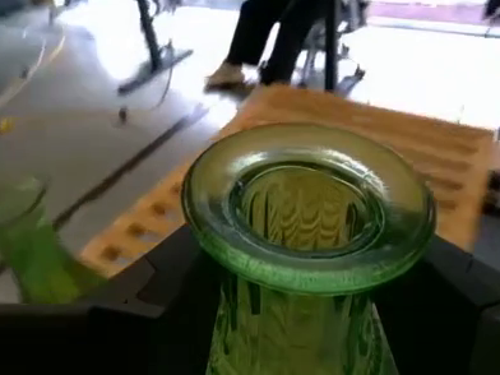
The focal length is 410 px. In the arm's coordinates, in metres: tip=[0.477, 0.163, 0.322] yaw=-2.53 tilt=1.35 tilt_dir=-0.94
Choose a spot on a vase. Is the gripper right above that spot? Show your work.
Vase: at (308, 207)
Spot straight below the gripper: (291, 221)
Error right in the picture ≈ 0.004 m
Error up in the picture ≈ -0.009 m, after correcting for the viewing angle (in raw pixels, the point is above the landing spot)
Picture right, in the arm's axes = (cos(yaw), sin(yaw)) = (cos(-2.53), sin(-2.53)) = (-0.819, -0.574)
Picture up, in the arm's axes = (-sin(yaw), cos(yaw)) = (0.574, -0.819)
Move = error right × picture right + error up × picture up = 0.004 × (-0.819, -0.574) + (-0.009) × (0.574, -0.819) = (-0.008, 0.005) m
Target = tip + move = (0.477, 0.163) + (-0.008, 0.005) = (0.469, 0.168) m
Length of the move = √((-0.008)² + 0.005²) = 0.009 m
Lined up (within 0.02 m)? 0.009 < 0.02, so yes
